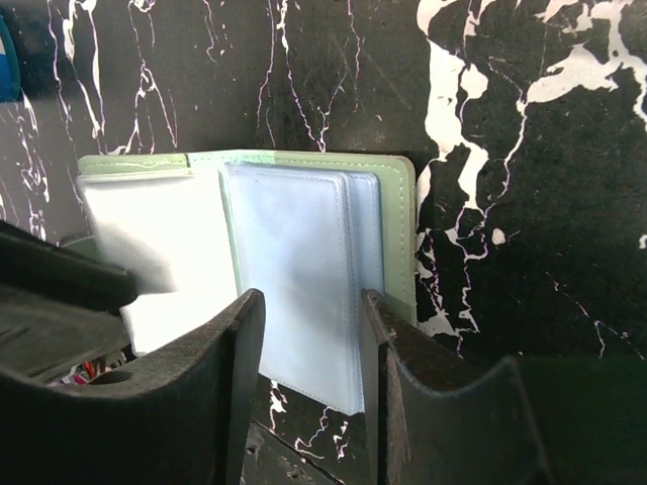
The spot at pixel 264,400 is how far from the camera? 23.0 cm.
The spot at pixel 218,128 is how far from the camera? 18.6 cm.
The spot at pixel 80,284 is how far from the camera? 19.3 cm.
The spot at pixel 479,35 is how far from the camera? 11.2 cm.
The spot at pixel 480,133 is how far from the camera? 12.0 cm.
